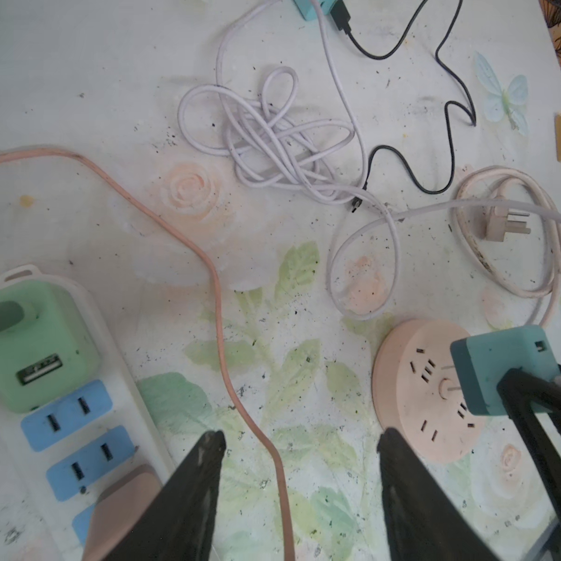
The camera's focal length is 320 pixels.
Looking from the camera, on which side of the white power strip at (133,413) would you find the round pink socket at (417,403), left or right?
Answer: right
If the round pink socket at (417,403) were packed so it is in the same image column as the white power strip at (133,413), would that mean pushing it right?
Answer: no
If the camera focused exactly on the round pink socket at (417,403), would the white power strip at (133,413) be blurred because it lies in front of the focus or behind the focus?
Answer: in front of the focus
